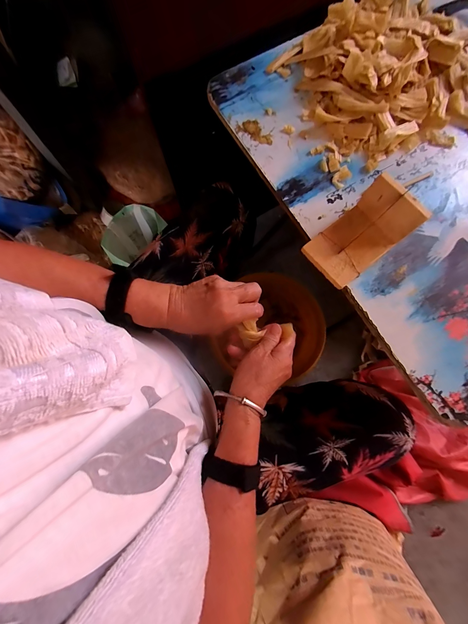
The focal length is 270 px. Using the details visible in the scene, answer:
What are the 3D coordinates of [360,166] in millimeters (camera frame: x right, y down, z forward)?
(181, -208, 383)

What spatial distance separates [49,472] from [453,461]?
86.0cm

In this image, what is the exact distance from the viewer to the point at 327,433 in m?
0.396

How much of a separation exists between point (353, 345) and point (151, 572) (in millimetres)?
749

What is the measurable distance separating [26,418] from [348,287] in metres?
0.344

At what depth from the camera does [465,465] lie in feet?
2.170

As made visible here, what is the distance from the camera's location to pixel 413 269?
1.164ft

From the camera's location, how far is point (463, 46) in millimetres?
386

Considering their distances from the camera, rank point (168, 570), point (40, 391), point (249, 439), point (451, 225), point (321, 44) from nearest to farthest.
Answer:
1. point (40, 391)
2. point (168, 570)
3. point (249, 439)
4. point (451, 225)
5. point (321, 44)

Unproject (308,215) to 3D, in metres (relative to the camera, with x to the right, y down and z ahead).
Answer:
(0.103, -0.133, 0.369)

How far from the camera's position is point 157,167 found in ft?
2.645

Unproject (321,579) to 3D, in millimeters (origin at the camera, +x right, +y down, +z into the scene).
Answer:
(147, 452, 454)

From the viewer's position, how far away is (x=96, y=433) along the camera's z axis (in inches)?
7.81

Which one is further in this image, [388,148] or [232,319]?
[388,148]

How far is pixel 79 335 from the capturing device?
0.200 meters

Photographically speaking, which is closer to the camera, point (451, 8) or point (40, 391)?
point (40, 391)

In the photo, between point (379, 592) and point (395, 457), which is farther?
point (379, 592)

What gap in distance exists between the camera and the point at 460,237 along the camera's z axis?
36.4cm

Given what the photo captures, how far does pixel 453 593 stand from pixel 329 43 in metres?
1.202

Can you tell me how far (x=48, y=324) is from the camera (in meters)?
0.184

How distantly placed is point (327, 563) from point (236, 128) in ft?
2.421

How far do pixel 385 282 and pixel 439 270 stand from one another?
75mm

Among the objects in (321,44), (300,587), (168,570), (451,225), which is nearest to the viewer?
(168,570)
